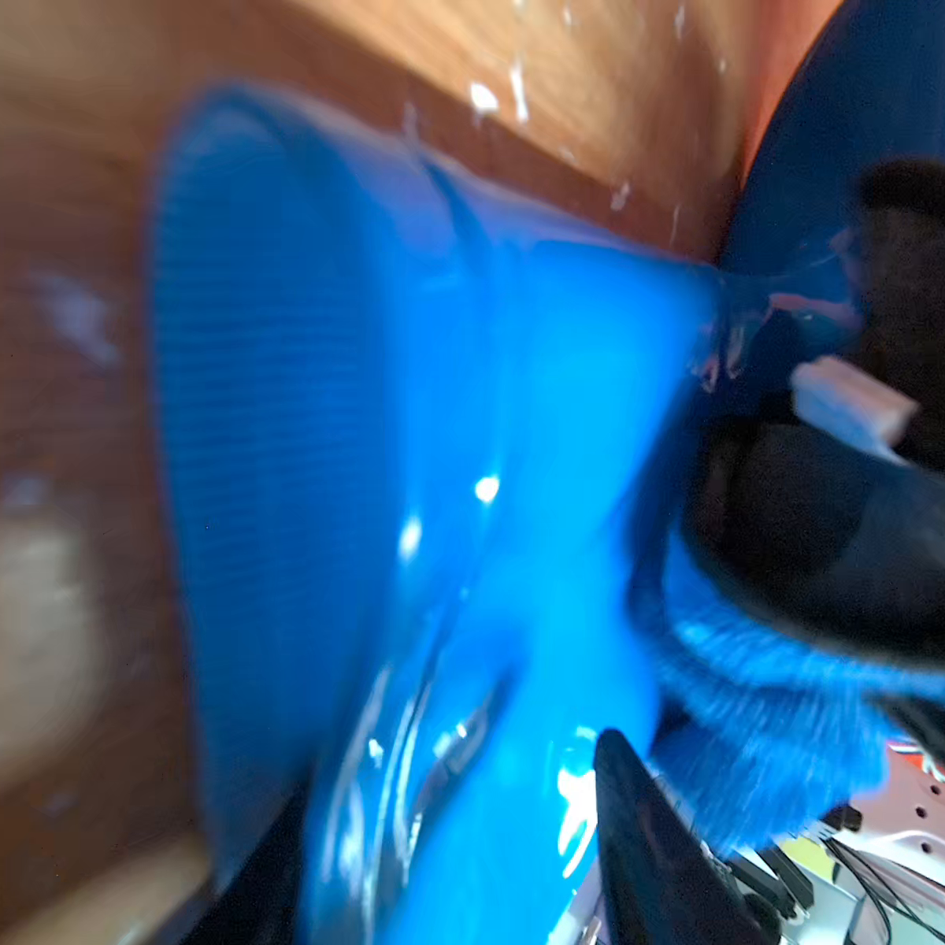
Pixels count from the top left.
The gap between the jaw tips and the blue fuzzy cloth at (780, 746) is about 0.088 meters.
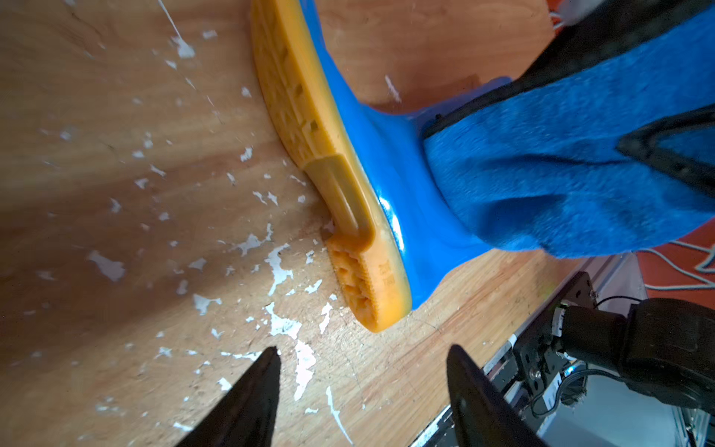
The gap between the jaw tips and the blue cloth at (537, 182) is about 0.150 meters.
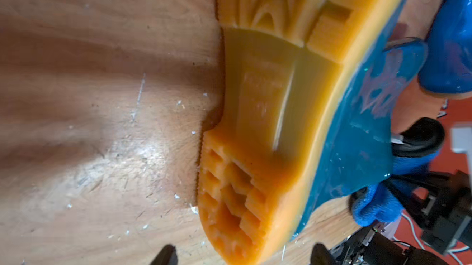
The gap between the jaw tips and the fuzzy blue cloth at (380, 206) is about 0.342 meters.
